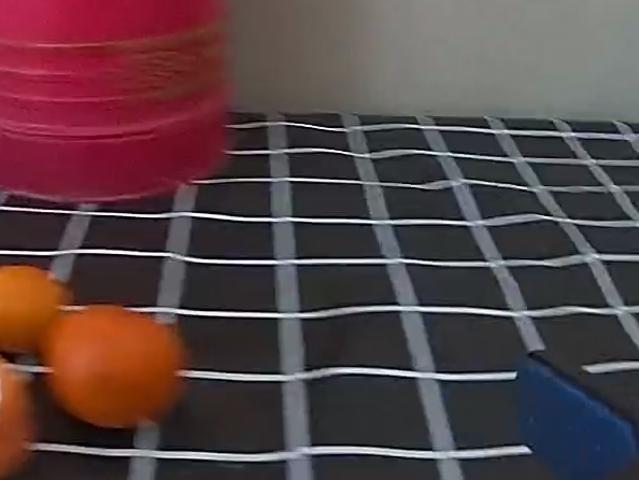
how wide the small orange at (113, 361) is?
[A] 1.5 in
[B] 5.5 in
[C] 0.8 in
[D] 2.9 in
[A] 1.5 in
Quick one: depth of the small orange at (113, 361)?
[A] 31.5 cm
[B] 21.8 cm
[B] 21.8 cm
